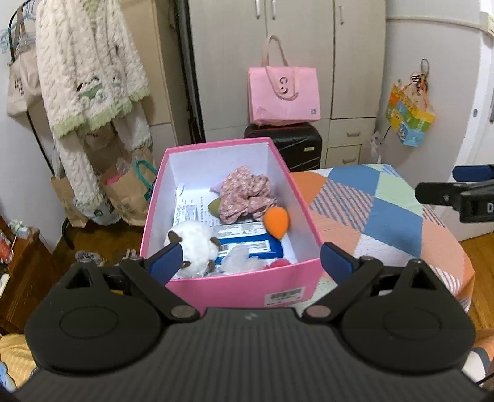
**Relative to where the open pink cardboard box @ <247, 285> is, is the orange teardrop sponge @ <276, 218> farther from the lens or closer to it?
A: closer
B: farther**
B

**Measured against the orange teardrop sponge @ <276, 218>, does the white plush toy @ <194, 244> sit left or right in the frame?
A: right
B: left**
B

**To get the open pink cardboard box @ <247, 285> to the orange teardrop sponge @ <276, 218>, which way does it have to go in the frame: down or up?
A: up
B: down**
A

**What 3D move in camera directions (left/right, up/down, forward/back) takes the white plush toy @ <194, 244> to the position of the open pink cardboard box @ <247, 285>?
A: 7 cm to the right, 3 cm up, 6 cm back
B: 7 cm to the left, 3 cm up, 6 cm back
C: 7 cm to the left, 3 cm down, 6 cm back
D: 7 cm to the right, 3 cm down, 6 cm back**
D

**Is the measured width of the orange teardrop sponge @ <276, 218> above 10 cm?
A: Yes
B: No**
B

